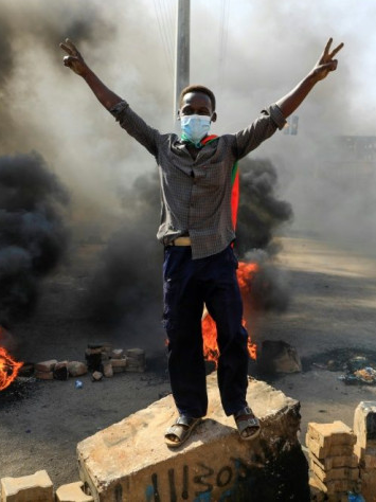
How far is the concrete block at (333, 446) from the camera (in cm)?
364.6
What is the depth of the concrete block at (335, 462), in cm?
365.2
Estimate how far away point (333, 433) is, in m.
3.64
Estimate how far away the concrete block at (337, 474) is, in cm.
365.4
